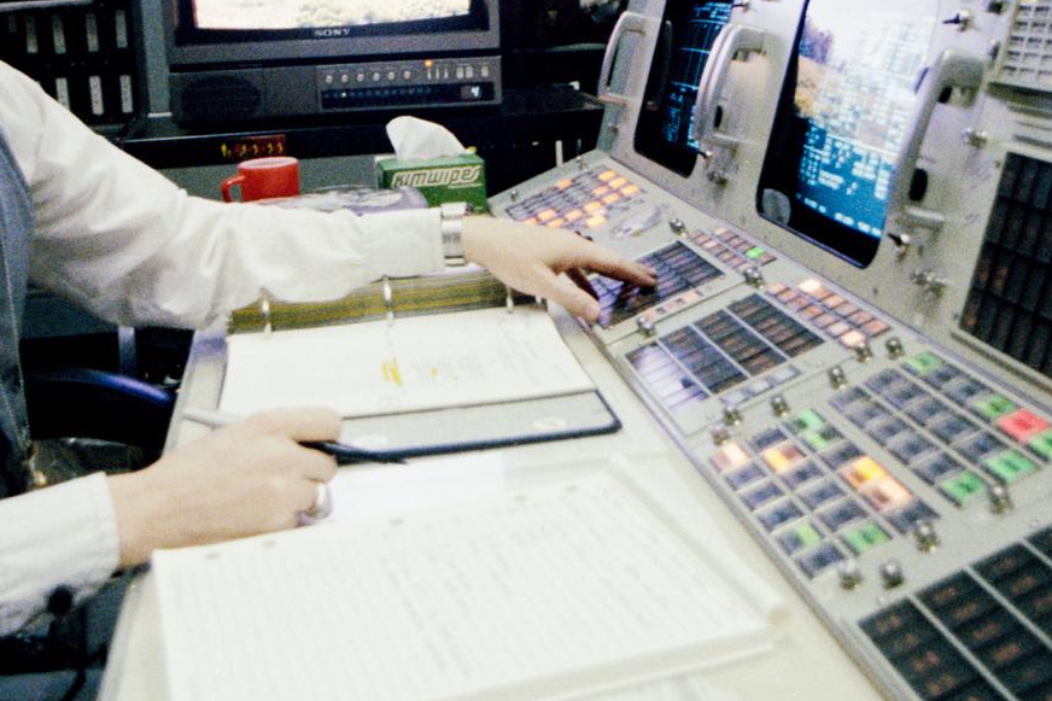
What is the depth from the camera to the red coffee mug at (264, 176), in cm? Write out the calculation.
Edges: (220, 183), (300, 174)
Actual size parallel to the image plane ≈ 11.7 cm
Size in pixels = √((300 − 220)² + (183 − 174)²) = 81 px
Focal length ≈ 1190 px
Distance from the camera = focal length × actual size ÷ size in pixels = 1190 × 11.7 ÷ 81 = 171.9 cm
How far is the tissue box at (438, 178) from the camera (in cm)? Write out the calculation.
Edges: (379, 183), (486, 177)
Actual size parallel to the image plane ≈ 15.0 cm
Size in pixels = √((486 − 379)² + (183 − 177)²) = 107 px
Distance from the camera = focal length × actual size ÷ size in pixels = 1190 × 15.0 ÷ 107 = 166.8 cm
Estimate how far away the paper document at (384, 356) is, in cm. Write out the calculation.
Edges: (221, 389), (573, 354)
Actual size parallel to the image plane ≈ 35.3 cm
Size in pixels = √((573 − 221)² + (389 − 354)²) = 354 px
Distance from the camera = focal length × actual size ÷ size in pixels = 1190 × 35.3 ÷ 354 = 118.7 cm
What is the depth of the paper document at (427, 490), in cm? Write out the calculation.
Edges: (328, 496), (505, 475)
Actual size parallel to the image plane ≈ 13.7 cm
Size in pixels = √((505 − 328)² + (496 − 475)²) = 178 px
Distance from the camera = focal length × actual size ÷ size in pixels = 1190 × 13.7 ÷ 178 = 91.6 cm
